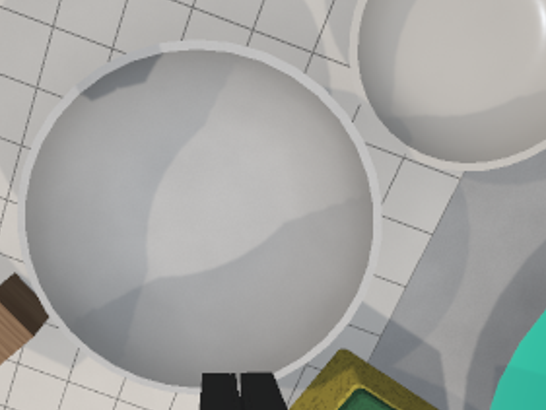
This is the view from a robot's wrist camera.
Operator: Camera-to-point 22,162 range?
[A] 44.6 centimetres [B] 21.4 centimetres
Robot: B
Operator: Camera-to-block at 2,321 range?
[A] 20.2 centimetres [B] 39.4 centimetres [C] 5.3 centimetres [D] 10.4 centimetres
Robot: A
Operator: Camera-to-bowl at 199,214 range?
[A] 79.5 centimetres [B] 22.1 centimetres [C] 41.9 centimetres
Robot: B
